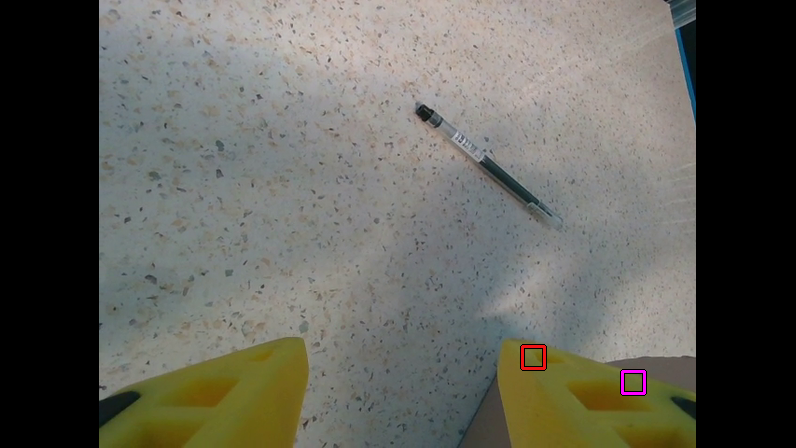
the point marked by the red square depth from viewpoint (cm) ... 7.7
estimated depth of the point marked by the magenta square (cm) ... 6.7
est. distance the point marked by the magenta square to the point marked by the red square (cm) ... 1.8
